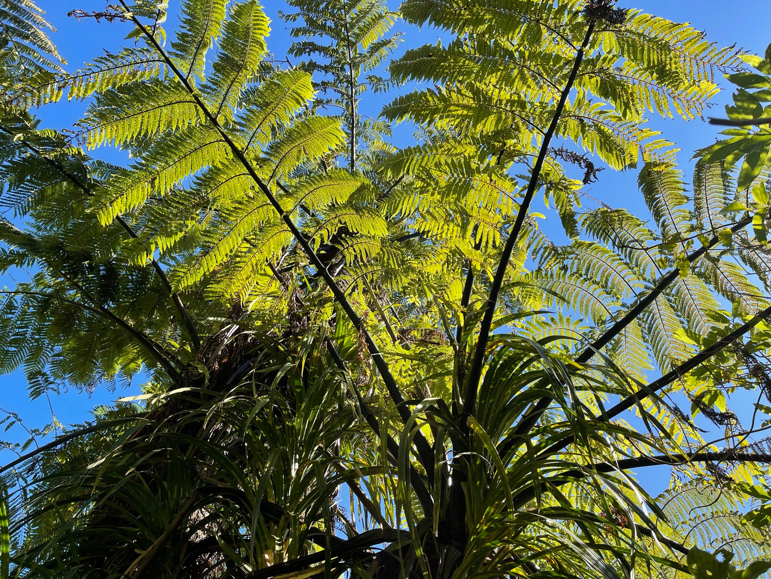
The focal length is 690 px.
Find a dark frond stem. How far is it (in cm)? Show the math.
Location: (516, 232)
Edge pixels: (463, 411), (593, 18)
Size in the image = sqrt((593 - 463)^2 + (411 - 18)^2) = 414 px
Physical size ≈ 170.0 cm
Distance from the camera = focal length * physical size / size in the image = 690 * 170.0 / 414 = 283.3 cm
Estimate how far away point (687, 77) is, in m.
3.241
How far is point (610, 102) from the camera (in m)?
3.370
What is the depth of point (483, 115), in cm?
344.2
